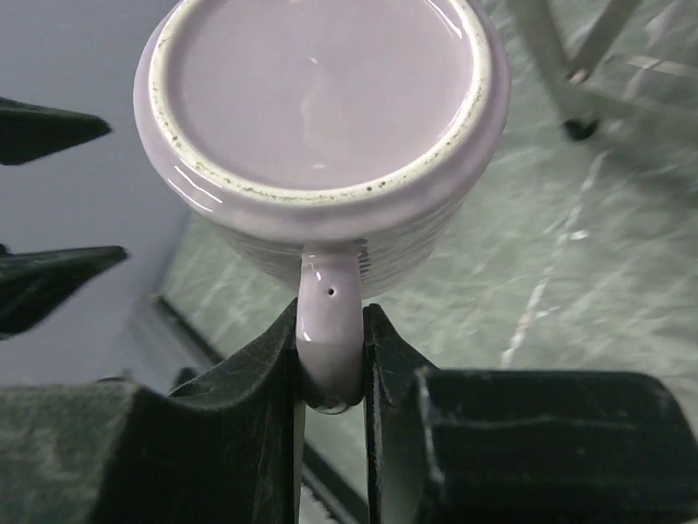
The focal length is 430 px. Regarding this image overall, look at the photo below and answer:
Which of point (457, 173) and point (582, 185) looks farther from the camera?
point (582, 185)

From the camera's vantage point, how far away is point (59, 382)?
0.63m

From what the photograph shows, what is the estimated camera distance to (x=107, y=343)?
65.6cm

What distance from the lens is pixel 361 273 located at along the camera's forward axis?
0.13 m

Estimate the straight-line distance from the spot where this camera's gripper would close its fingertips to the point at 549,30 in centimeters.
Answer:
19.2

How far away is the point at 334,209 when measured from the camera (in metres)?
0.10

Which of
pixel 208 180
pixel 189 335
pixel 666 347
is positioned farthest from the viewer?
pixel 189 335

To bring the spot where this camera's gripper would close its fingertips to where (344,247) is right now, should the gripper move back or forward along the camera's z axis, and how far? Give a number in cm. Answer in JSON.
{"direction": "back", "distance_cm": 4.2}

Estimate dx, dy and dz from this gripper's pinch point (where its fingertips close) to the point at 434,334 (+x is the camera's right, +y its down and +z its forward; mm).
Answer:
(65, 44, 196)

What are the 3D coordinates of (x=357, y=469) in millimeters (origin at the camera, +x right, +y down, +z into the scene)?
(0, 176, 356)

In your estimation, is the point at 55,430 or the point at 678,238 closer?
the point at 55,430

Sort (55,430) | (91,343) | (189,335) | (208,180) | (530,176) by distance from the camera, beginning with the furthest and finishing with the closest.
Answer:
(91,343) > (189,335) > (530,176) > (208,180) > (55,430)

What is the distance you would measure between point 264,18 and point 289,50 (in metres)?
0.01

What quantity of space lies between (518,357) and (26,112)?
0.34m

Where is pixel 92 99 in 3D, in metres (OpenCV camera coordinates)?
(-0.336, -0.201, 0.537)

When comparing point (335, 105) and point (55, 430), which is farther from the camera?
point (335, 105)

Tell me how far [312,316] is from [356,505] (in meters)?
0.31

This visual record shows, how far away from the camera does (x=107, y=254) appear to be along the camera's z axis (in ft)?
0.77

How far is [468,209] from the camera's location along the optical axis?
0.35m

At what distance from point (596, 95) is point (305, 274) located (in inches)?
9.85

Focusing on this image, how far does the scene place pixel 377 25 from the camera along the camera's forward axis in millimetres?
118

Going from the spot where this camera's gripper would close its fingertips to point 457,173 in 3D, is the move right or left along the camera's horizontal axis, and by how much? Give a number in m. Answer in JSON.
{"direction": "right", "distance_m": 0.028}

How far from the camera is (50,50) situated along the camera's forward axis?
0.49 meters

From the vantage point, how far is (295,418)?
0.11 m

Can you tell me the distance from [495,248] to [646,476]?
317 mm

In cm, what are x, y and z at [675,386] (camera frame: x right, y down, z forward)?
(2.5, 1.0, 3.3)

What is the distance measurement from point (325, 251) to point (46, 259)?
187mm
